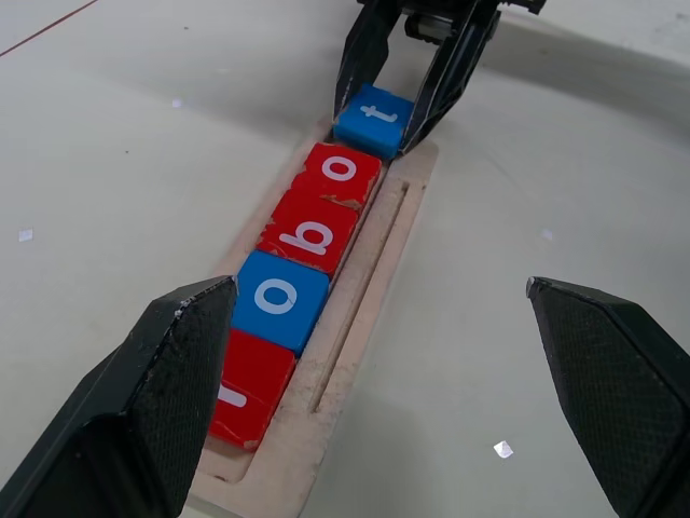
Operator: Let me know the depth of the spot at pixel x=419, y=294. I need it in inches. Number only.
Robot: 6.4
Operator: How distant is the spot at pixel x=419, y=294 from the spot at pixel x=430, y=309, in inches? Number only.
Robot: 0.3
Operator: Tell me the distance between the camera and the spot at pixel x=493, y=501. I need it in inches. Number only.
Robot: 4.9
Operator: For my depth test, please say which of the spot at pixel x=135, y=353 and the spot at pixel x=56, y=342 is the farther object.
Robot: spot at pixel x=56, y=342
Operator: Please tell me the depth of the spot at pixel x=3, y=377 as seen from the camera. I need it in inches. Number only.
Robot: 5.2
